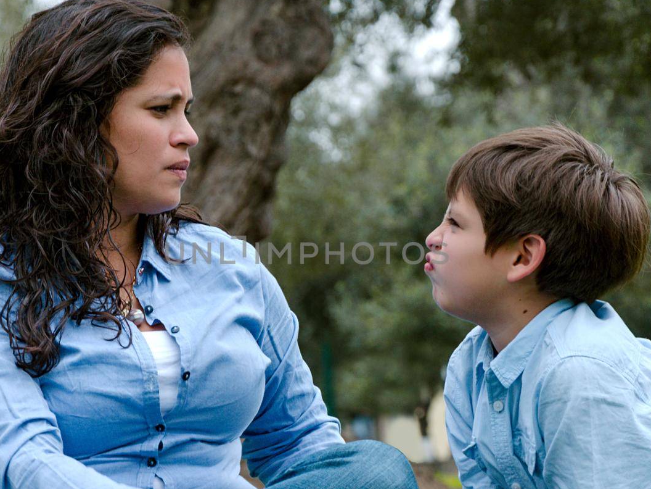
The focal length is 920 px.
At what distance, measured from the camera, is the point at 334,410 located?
11236mm

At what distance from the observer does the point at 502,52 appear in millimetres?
9548

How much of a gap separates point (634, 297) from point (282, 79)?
989cm

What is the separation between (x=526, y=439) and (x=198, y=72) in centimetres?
404

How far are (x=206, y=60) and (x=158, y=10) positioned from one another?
335 centimetres

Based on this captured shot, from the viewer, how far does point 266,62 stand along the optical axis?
221 inches

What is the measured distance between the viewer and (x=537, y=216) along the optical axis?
2169 millimetres

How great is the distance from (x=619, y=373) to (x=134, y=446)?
1.04m

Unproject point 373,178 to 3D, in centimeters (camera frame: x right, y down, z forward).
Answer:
(84, -116, 1625)

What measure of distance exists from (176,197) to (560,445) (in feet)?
3.42

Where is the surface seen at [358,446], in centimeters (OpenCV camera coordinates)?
(7, 41, 185)

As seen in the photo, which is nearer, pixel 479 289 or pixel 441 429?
pixel 479 289

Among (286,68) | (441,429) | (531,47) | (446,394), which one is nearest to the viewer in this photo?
(446,394)

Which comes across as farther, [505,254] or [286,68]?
[286,68]

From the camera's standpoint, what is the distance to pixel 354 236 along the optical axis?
15.4 metres

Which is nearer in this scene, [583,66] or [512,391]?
[512,391]

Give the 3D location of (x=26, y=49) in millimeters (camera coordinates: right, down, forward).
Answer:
(-710, -462, 2177)

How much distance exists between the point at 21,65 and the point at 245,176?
11.1 ft

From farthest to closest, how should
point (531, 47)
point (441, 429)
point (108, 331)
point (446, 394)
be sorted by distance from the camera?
1. point (441, 429)
2. point (531, 47)
3. point (446, 394)
4. point (108, 331)

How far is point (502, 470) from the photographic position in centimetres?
210

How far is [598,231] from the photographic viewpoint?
2.17 m

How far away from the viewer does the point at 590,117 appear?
1590 cm

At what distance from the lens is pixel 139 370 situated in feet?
6.52
